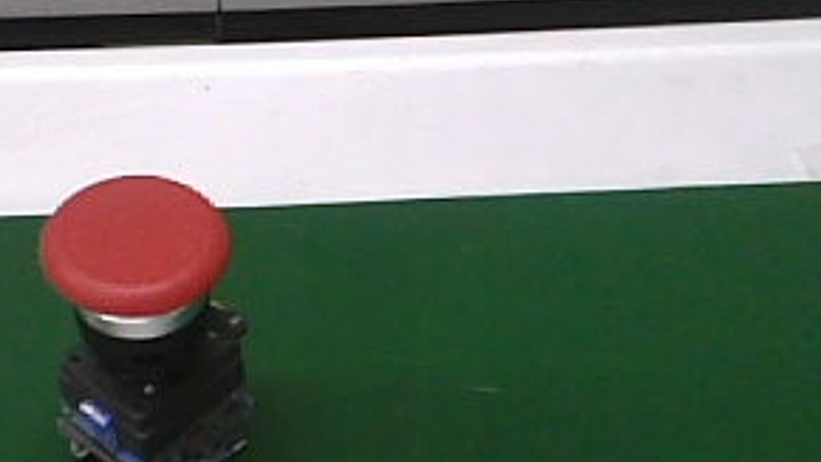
| grip width for the red button (mm) | 37 |
| farther of the red button and the green conveyor belt | green conveyor belt |
| Euclidean distance the red button at (137,248) to the green conveyor belt at (635,420) (mm) | 138 |
